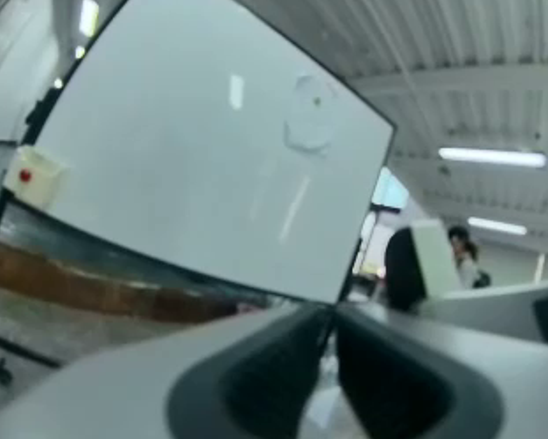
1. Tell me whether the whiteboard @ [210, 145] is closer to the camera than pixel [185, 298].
yes
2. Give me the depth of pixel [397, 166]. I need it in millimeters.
3833
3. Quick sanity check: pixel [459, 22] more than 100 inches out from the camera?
no
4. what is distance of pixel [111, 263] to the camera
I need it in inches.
80.9
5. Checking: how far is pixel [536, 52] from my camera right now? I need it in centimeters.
115.4
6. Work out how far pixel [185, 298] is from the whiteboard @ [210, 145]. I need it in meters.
1.691
